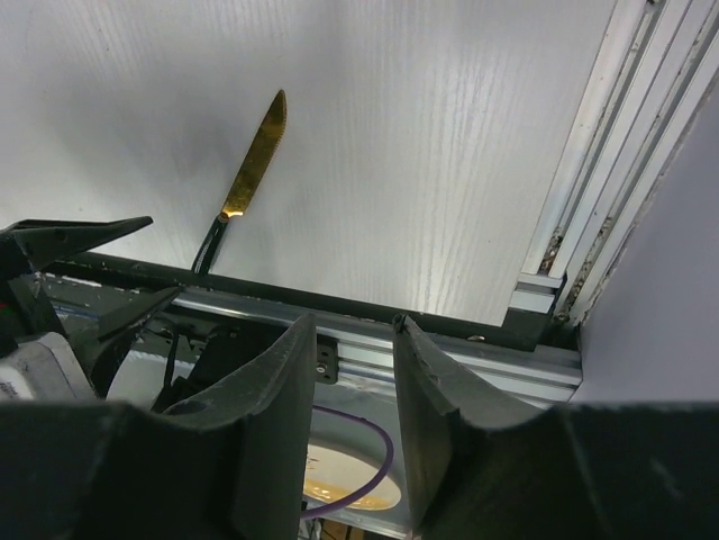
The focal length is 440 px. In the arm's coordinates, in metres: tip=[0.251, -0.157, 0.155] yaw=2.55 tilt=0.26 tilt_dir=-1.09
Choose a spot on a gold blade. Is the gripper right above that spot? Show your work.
Gold blade: pixel (263, 146)
Going straight down, the gripper lands at: (412, 129)
Gap right in the image ≈ -0.094 m
Gap up in the image ≈ -0.022 m
Image right, in the arm's axes = (cos(yaw), sin(yaw)) = (cos(2.55), sin(2.55)) = (-0.830, 0.558)
Image up, in the arm's axes = (-sin(yaw), cos(yaw)) = (-0.558, -0.830)
Move = gap right × image right + gap up × image up = -0.094 × (-0.830, 0.558) + (-0.022) × (-0.558, -0.830) = (0.090, -0.034) m
Target = tip + move = (0.251, -0.157) + (0.090, -0.034) = (0.341, -0.191) m
Length of the move = √(0.090² + (-0.034)²) = 0.096 m
Lined up (within 0.02 m)? 0.096 ≥ 0.02, so no
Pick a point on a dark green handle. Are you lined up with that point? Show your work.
Dark green handle: pixel (210, 244)
Going straight down, the gripper lands at: (412, 129)
Gap right in the image ≈ -0.151 m
Gap up in the image ≈ -0.114 m
Image right, in the arm's axes = (cos(yaw), sin(yaw)) = (cos(2.55), sin(2.55)) = (-0.830, 0.558)
Image up, in the arm's axes = (-sin(yaw), cos(yaw)) = (-0.558, -0.830)
Move = gap right × image right + gap up × image up = -0.151 × (-0.830, 0.558) + (-0.114) × (-0.558, -0.830) = (0.189, 0.010) m
Target = tip + move = (0.251, -0.157) + (0.189, 0.010) = (0.440, -0.147) m
Length of the move = √(0.189² + 0.010²) = 0.189 m
Lined up (within 0.02 m)? 0.189 ≥ 0.02, so no
